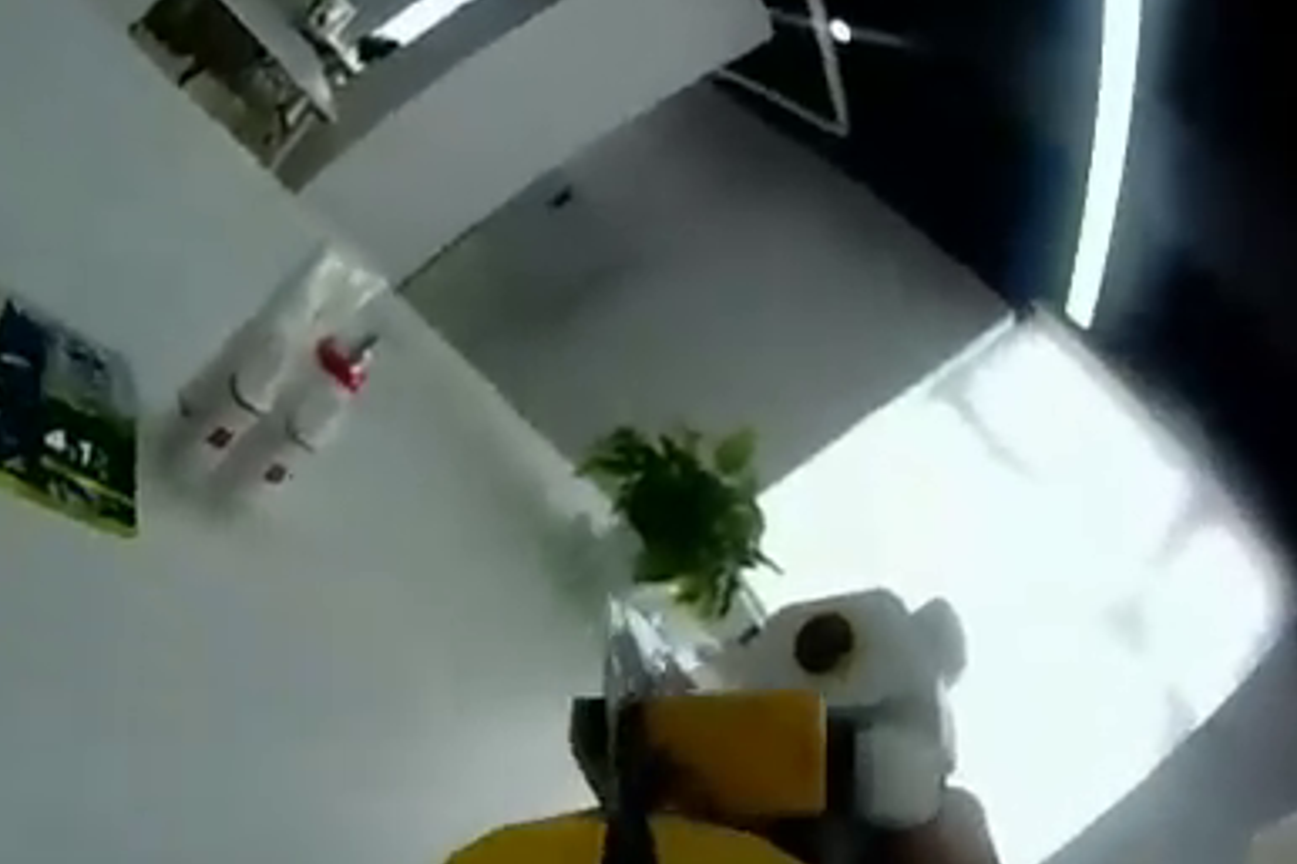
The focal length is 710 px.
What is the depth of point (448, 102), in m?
2.399
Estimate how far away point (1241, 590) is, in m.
1.956
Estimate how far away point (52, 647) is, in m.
0.240
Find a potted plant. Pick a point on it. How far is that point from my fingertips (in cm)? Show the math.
Where the fingertips would meet: pixel (623, 766), depth ~ 12.4 cm
Potted plant: pixel (683, 495), depth ~ 121.3 cm
Forward = object depth - fingertip depth = 121.3 - 12.4 = 108.9 cm
Right of the fingertips ~ 8.2 cm
Down from the fingertips ~ -4.3 cm
Total distance = sqrt(forward**2 + right**2 + down**2) = sqrt(108.9**2 + 8.2**2 + (-4.3)**2) = 109.3 cm
